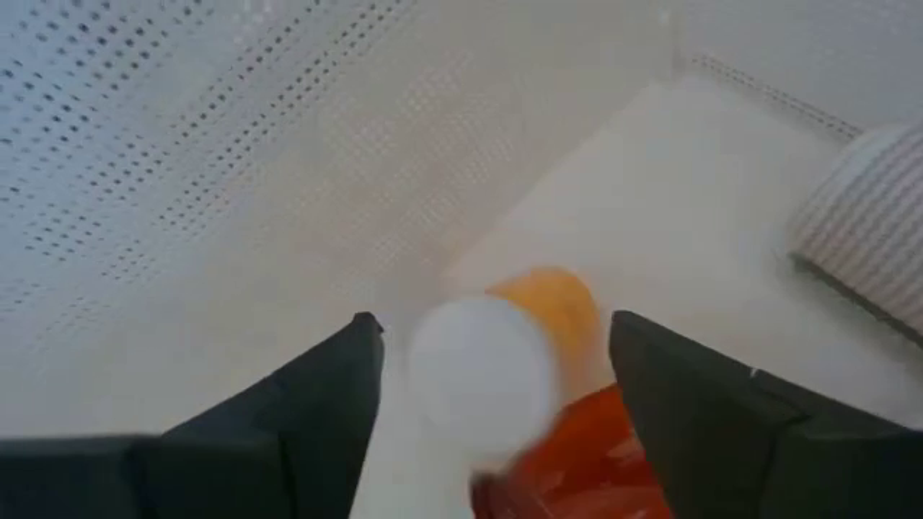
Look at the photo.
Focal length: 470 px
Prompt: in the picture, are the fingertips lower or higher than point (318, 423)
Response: higher

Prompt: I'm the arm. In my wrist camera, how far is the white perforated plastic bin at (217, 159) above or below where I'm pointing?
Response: 3.4 centimeters up

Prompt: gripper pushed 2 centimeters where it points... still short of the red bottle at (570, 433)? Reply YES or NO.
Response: YES

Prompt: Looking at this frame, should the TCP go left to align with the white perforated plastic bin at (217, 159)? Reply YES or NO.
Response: YES

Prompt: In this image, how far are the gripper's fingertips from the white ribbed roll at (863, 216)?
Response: 10.9 centimeters

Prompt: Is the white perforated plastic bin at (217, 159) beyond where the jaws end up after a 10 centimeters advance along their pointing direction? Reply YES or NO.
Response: NO

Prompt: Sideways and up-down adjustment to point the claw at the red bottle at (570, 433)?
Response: 2.7 centimeters to the right; 5.7 centimeters down

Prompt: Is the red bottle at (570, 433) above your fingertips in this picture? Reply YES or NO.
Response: NO

